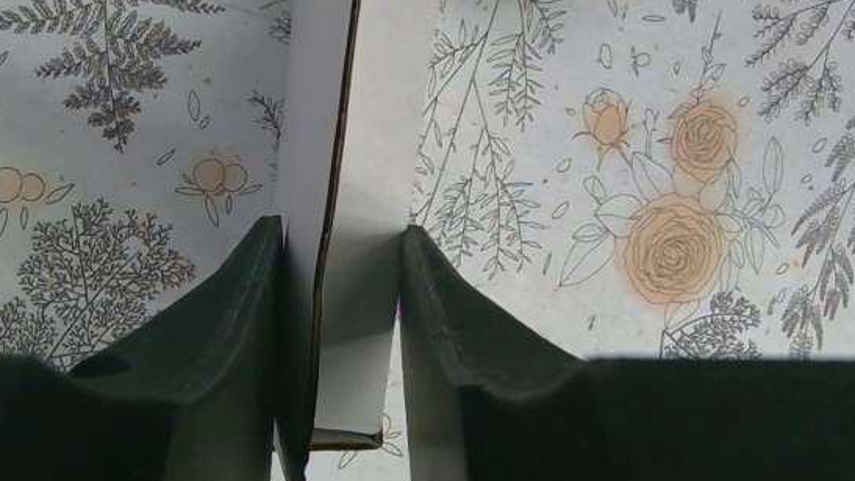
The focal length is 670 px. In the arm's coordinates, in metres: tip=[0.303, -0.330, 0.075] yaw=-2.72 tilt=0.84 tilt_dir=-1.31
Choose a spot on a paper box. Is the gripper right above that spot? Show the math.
Paper box: pixel (333, 66)
Going straight down, the gripper lands at: (345, 233)
Gap right in the picture: about -0.005 m
Gap up in the picture: about 0.036 m
Picture right, in the arm's axes = (cos(yaw), sin(yaw)) = (cos(-2.72), sin(-2.72)) = (-0.912, -0.409)
Picture up, in the arm's axes = (-sin(yaw), cos(yaw)) = (0.409, -0.912)
Move = gap right * picture right + gap up * picture up = -0.005 * (-0.912, -0.409) + 0.036 * (0.409, -0.912) = (0.019, -0.031) m
Goal = tip + move = (0.303, -0.330) + (0.019, -0.031) = (0.322, -0.361) m
Distance to move = sqrt(0.019^2 + (-0.031)^2) = 0.036 m
Lined up (within 0.02 m)? 0.036 >= 0.02, so no
